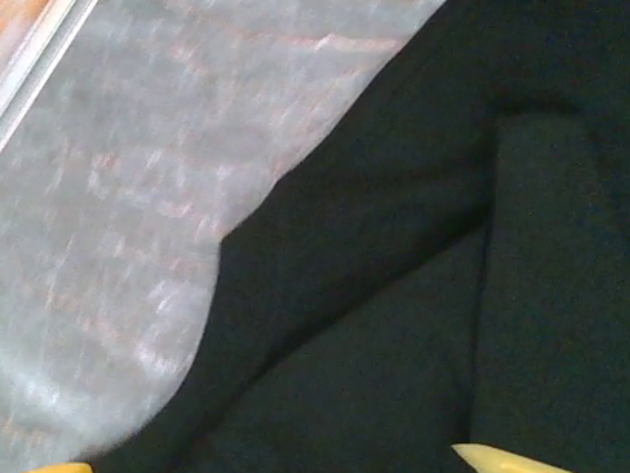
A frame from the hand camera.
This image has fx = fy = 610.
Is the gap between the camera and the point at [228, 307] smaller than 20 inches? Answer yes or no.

yes

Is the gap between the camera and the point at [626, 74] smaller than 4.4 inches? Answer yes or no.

no

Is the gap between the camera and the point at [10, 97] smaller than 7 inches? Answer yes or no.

no

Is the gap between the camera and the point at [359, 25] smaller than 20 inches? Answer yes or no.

yes

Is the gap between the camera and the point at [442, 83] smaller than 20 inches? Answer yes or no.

yes

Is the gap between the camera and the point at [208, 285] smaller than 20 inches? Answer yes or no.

yes

